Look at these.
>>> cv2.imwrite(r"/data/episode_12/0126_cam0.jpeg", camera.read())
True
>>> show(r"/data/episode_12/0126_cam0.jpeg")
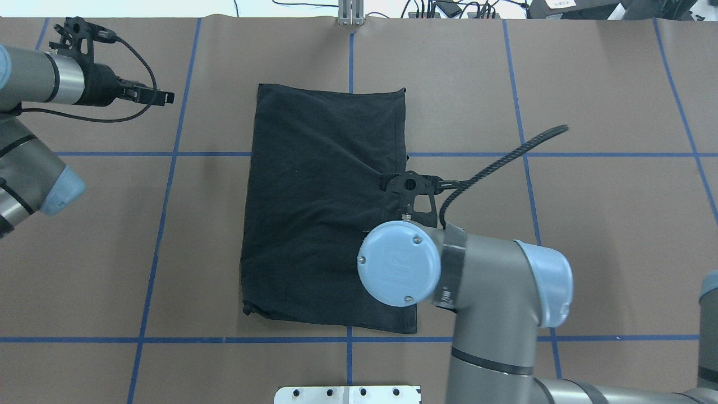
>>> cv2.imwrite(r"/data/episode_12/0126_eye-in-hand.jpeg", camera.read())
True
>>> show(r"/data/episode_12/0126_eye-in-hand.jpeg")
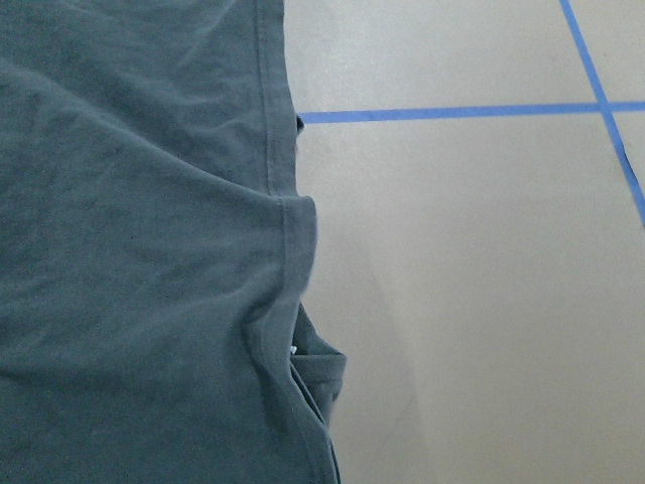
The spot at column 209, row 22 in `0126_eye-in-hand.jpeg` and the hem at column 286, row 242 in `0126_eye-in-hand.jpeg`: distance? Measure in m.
Around 0.190 metres, point to point.

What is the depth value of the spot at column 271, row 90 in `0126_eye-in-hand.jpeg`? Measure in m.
About 0.341 metres.

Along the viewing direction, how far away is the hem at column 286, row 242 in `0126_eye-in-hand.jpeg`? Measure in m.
It's about 0.290 metres away.

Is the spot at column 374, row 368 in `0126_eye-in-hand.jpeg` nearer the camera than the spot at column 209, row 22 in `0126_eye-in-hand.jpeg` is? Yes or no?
yes

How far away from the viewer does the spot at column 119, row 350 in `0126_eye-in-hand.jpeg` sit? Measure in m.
Around 0.253 metres.

